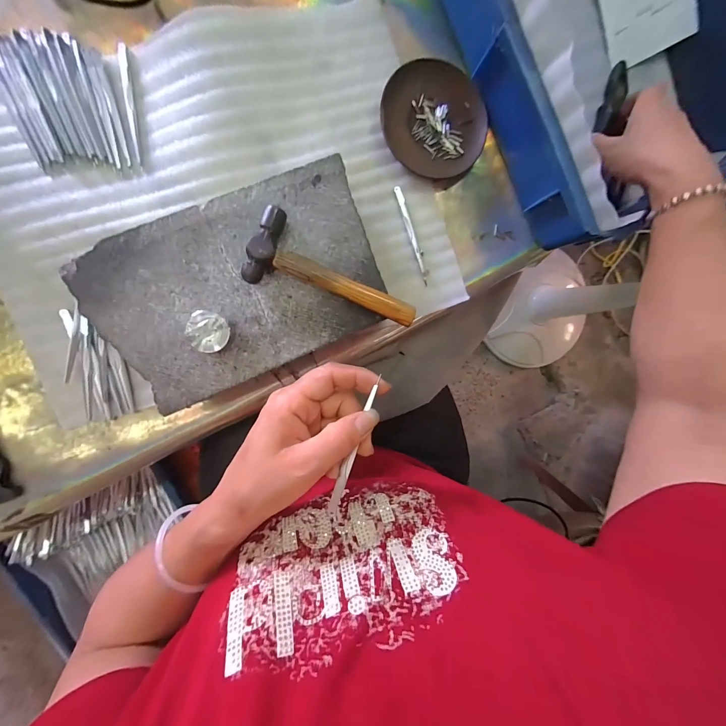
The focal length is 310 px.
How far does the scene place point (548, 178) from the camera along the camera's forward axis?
309 millimetres

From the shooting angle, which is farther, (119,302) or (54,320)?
(54,320)

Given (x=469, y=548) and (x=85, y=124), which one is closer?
(x=469, y=548)

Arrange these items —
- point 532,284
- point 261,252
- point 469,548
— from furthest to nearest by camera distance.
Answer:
point 532,284, point 261,252, point 469,548

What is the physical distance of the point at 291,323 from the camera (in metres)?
0.284

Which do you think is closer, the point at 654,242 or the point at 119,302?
the point at 119,302

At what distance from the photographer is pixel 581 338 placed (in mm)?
1039

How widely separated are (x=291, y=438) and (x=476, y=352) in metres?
0.864

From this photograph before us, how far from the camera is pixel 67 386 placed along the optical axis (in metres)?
0.301

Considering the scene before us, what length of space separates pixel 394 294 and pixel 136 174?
28.0cm

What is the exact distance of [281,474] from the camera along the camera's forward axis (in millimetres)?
191

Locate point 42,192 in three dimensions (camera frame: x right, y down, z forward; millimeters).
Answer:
(-296, -157, 288)

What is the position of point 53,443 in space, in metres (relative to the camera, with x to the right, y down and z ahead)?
(-0.308, 0.081, 0.311)

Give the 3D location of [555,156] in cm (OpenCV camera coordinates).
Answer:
(18.1, -19.5, 29.3)

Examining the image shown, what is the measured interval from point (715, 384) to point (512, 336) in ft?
2.386

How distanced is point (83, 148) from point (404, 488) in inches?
16.73

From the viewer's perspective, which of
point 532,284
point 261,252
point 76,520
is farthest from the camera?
point 532,284

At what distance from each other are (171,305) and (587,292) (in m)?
1.022

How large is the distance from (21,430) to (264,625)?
1.031 feet

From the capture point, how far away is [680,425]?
0.264 m

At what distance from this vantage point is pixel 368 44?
12.91 inches

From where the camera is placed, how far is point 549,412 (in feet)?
3.297

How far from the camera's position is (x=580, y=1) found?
0.372 metres
